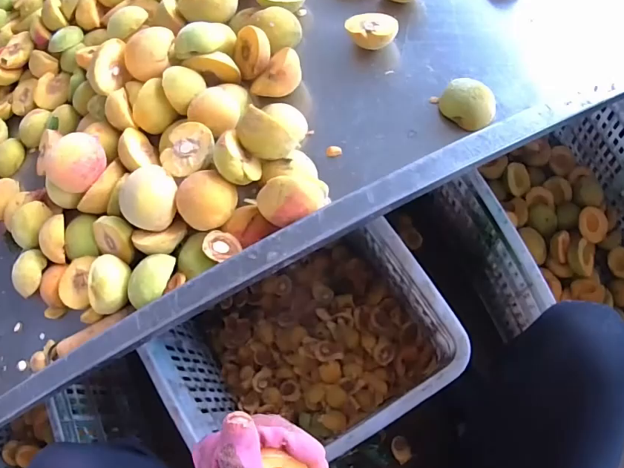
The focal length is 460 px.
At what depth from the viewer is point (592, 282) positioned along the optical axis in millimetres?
692

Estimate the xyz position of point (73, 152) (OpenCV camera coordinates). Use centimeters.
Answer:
(-24.5, -9.5, 42.8)

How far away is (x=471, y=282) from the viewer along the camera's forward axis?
0.780 meters

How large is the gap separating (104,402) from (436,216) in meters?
0.685

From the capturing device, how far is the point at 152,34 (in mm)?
468

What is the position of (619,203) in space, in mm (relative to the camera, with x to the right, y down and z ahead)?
(581, -85, 727)

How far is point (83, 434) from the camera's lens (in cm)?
60.9

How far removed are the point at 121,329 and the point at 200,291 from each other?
0.087 meters

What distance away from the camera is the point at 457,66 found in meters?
0.494

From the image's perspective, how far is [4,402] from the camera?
38.8 centimetres

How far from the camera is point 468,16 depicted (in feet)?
1.724

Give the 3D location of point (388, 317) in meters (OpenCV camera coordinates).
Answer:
(0.121, 0.129, 0.704)

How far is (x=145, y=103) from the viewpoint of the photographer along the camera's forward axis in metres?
0.466

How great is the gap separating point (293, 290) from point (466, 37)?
1.676ft

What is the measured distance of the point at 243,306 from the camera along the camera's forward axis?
2.712 ft
